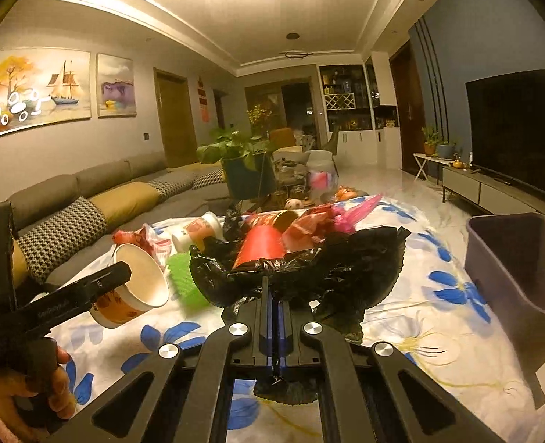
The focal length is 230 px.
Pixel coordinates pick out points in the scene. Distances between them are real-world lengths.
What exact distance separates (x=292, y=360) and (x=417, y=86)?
4.027 m

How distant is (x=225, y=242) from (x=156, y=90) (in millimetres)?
3158

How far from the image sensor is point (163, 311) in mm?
260

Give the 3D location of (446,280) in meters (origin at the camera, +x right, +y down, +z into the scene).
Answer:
(0.209, 0.069, 0.207)

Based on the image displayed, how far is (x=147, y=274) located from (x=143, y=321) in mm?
103

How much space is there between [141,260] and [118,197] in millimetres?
1691

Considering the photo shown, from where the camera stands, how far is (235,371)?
65 mm

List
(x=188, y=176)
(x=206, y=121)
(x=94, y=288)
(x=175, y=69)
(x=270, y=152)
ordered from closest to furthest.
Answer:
1. (x=94, y=288)
2. (x=270, y=152)
3. (x=188, y=176)
4. (x=175, y=69)
5. (x=206, y=121)

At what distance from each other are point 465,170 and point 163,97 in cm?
387.6

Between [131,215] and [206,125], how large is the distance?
298.5cm

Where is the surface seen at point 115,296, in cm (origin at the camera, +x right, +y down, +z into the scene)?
(-14.3, 6.6, 16.3)

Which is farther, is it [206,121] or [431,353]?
[206,121]

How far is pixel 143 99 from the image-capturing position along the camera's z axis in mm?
2202

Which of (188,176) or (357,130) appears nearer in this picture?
(188,176)

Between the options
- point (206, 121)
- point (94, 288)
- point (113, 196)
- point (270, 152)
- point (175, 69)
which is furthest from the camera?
point (206, 121)

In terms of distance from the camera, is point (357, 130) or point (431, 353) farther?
point (357, 130)

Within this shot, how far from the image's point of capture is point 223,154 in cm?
71.4

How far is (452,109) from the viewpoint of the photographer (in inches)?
71.54

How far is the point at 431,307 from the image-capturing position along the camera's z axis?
0.175 metres

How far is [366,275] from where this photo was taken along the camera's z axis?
106mm

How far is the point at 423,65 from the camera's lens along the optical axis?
2.109 m

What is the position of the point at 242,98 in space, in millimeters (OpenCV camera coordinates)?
(-716, -2931, 4818)

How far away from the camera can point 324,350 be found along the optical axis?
63mm
